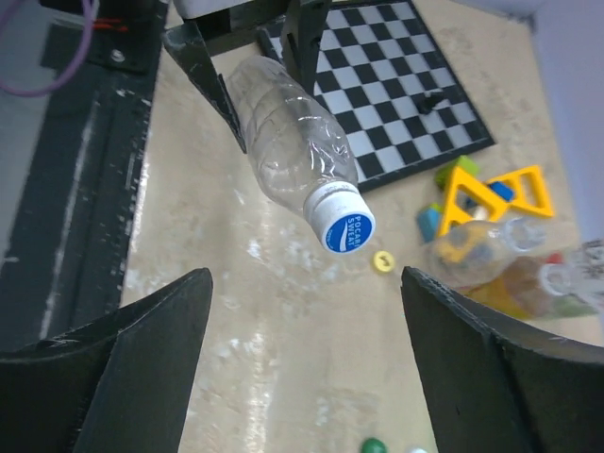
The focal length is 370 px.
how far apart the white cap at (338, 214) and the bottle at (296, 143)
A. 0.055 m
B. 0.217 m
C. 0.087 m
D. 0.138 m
A
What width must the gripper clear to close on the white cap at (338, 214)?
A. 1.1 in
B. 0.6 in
A
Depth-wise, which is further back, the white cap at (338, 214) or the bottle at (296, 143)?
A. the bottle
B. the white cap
A
